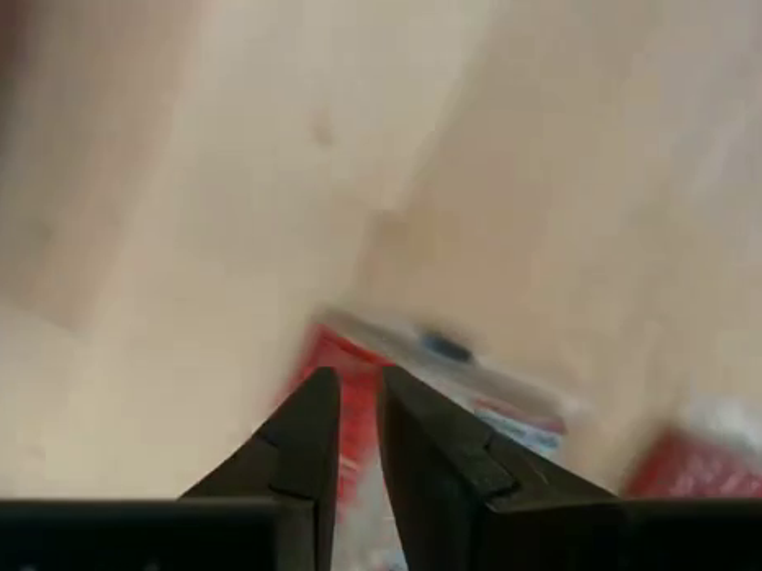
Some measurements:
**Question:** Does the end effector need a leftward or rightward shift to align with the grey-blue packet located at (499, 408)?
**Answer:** right

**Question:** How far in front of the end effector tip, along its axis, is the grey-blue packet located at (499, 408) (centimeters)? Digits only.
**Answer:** 8.5

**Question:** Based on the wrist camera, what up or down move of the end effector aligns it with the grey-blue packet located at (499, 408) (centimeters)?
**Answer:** down by 5.6

